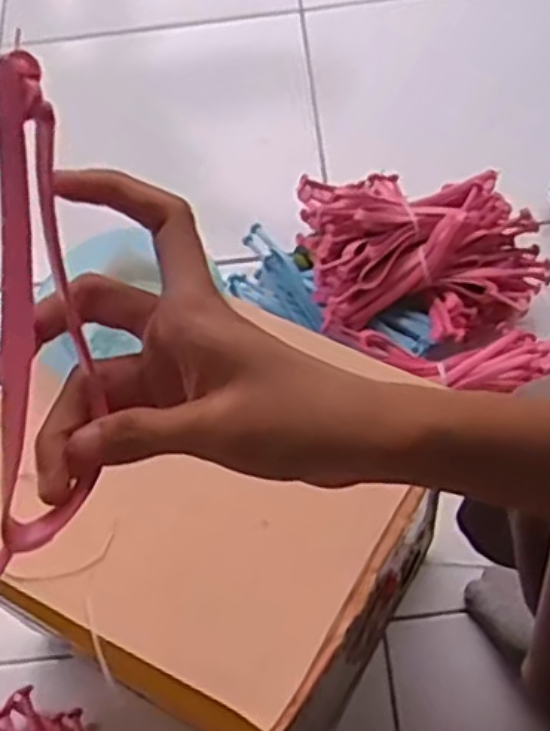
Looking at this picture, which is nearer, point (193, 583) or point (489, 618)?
point (193, 583)

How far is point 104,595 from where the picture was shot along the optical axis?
0.521 meters

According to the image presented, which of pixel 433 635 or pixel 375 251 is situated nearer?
pixel 433 635

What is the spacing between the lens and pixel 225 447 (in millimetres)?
287

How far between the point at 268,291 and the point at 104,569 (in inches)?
16.81

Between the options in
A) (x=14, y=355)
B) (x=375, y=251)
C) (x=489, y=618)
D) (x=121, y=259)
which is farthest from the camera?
(x=375, y=251)

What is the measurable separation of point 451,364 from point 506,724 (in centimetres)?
30.9

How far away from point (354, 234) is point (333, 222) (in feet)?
0.074

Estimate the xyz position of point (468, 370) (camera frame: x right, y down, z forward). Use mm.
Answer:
(177, 5, 798)

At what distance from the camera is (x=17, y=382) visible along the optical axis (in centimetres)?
29.8

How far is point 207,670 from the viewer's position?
49.8 cm

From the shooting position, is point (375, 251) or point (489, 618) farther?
point (375, 251)

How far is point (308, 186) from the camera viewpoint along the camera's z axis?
818 millimetres

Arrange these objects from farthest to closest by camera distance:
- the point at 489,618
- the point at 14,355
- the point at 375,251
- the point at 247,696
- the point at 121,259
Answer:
1. the point at 375,251
2. the point at 489,618
3. the point at 121,259
4. the point at 247,696
5. the point at 14,355

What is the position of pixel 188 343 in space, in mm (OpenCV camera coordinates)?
(-28, -7, 291)

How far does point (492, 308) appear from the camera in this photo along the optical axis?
0.822 metres

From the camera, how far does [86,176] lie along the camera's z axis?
0.975ft

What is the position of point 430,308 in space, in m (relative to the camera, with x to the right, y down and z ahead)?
(0.149, -0.055, 0.843)

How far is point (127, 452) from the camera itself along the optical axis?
0.300m

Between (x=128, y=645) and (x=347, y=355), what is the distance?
0.227m

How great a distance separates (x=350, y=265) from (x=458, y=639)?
0.342 metres

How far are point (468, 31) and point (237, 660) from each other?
944 mm

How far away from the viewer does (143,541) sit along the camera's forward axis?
1.754ft
